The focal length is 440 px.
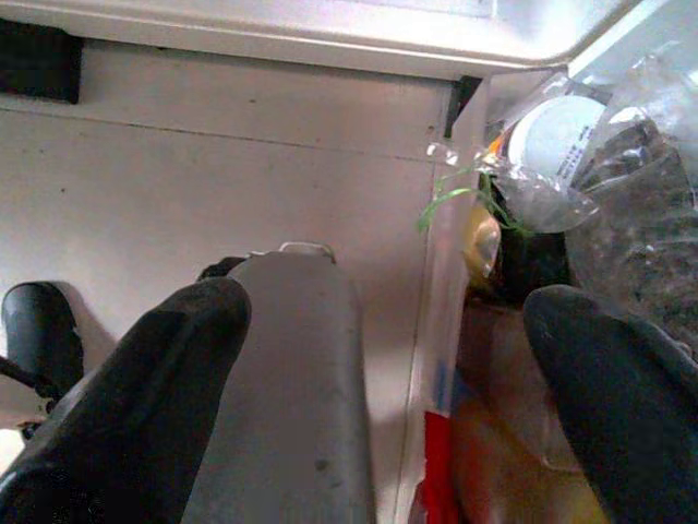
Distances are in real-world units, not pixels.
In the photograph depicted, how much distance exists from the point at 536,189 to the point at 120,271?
457mm

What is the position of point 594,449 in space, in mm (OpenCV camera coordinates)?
(42, 33, 76)

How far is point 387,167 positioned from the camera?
0.516 metres

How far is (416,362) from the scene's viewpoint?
0.530 metres

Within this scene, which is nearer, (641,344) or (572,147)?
(641,344)

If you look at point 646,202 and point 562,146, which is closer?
point 646,202

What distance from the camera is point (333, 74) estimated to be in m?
0.500

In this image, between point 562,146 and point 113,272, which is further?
point 113,272

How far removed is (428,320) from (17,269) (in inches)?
19.09

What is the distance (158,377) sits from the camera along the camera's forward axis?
0.212ft

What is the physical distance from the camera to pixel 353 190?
518 millimetres

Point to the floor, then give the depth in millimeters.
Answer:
(218, 164), 509 millimeters

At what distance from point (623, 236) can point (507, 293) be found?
8.4 cm

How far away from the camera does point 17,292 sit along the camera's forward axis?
49.1cm

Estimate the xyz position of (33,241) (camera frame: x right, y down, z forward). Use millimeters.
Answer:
(-370, -20, 511)

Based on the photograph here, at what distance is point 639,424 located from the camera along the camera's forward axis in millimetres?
66

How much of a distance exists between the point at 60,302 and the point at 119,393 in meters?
0.531

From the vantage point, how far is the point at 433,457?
0.839 feet
